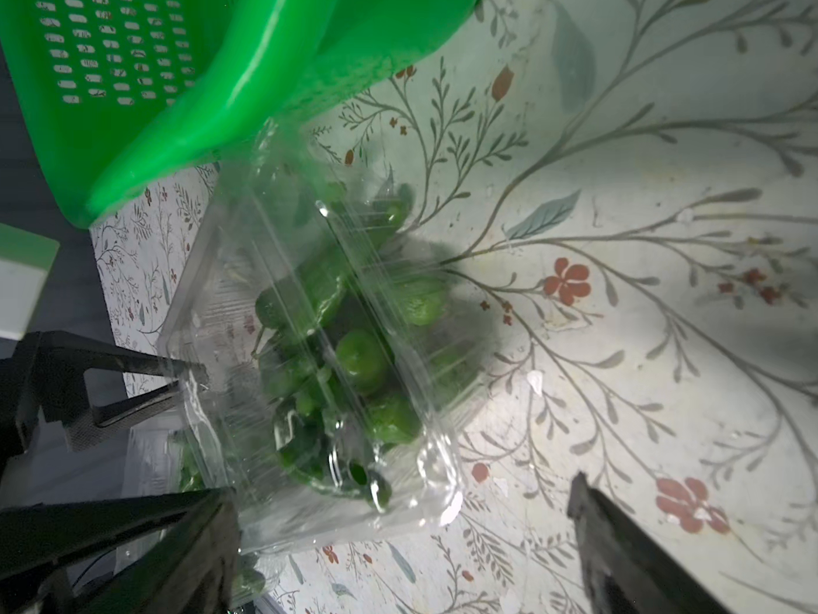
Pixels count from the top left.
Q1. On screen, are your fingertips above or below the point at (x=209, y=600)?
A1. above

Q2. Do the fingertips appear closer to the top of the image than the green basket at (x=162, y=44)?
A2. no

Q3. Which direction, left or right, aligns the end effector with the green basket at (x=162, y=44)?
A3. left

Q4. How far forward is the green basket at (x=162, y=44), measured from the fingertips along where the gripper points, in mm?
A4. ~209 mm

